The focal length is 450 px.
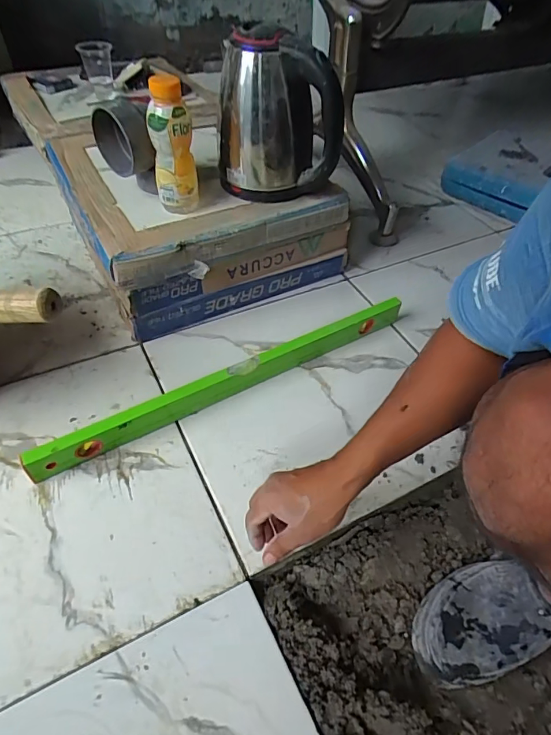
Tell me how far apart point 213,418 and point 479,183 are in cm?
84.5

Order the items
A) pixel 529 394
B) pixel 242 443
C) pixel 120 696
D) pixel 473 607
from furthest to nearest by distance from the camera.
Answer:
pixel 242 443, pixel 473 607, pixel 120 696, pixel 529 394

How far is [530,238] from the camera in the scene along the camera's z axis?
0.909 ft

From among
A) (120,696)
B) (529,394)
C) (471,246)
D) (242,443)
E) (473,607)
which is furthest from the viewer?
(471,246)

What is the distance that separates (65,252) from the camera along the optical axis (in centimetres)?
89.4

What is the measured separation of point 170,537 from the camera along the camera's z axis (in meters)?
0.533

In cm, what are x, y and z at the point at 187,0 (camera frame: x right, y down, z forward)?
(-40.6, -169.1, 208.5)

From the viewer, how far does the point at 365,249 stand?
0.943m

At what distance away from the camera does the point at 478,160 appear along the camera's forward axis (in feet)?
3.466

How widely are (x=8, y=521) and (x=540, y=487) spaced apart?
21.97 inches

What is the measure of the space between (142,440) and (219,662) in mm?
284

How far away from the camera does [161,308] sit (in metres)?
0.712

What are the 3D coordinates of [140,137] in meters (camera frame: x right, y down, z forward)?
(-0.191, -0.324, 0.639)

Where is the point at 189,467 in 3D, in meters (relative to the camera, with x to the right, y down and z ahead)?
(-0.113, 0.131, 0.592)

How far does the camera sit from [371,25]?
32.68 inches

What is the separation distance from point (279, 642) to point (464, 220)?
93.3 cm

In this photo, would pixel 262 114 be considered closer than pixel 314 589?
No

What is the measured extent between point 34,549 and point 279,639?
0.954 feet

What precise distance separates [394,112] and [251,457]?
4.467 feet

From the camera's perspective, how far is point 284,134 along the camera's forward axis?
26.86 inches

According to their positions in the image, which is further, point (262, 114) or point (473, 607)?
point (262, 114)

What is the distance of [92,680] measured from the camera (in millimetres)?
436

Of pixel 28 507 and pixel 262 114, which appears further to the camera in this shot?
pixel 262 114
